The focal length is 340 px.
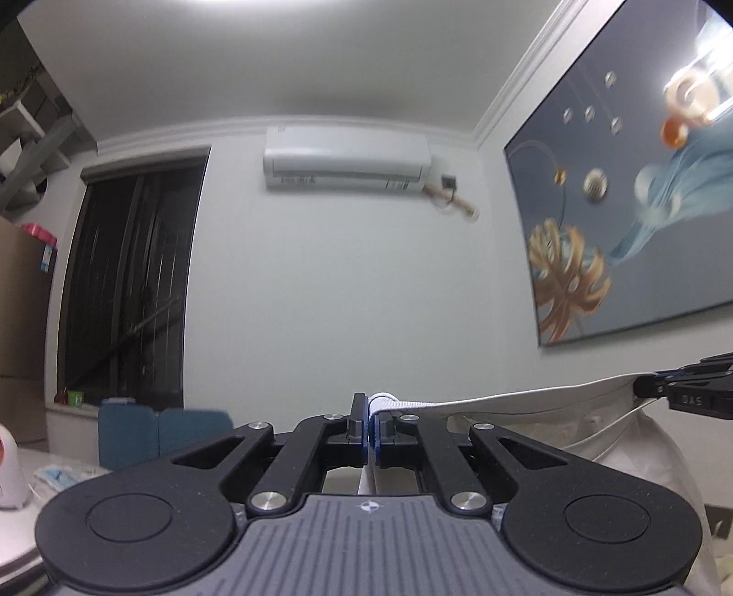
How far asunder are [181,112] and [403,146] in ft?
4.14

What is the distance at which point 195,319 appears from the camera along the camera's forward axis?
1416 mm

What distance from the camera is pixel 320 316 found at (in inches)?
59.04

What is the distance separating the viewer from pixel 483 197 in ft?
5.71

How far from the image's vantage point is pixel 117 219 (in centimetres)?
151.8

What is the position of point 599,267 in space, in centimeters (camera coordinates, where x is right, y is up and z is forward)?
(75.2, 18.1, 94.6)

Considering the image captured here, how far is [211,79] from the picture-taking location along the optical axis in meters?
1.26

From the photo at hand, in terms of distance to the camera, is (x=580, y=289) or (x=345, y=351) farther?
(x=345, y=351)

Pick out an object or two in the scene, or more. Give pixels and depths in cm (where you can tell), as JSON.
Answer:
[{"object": "dark window", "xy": [131, 280]}, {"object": "white air conditioner", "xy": [346, 164], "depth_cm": 148.0}, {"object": "blue box", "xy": [163, 436], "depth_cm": 121.0}]

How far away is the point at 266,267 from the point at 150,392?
0.84m

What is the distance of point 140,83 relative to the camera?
1.14 meters

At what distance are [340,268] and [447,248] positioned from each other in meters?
0.54

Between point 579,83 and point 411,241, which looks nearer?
point 579,83

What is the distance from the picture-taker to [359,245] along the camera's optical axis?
158.8 cm

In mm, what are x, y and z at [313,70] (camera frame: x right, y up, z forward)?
(-287, 1223, 1328)

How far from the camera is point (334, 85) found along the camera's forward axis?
144.3 centimetres

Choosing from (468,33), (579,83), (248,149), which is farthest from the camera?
(248,149)

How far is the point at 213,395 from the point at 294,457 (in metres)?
1.49
